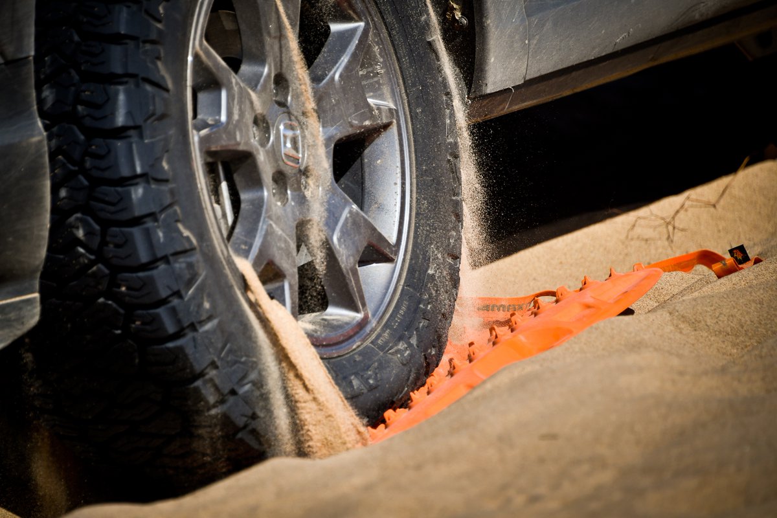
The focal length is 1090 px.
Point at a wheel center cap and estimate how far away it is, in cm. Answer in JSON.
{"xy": [290, 140], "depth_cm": 120.3}
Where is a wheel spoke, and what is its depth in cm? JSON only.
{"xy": [342, 83], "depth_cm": 127.6}
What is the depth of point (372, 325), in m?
1.269
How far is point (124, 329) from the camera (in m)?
0.993
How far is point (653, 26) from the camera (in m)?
1.588
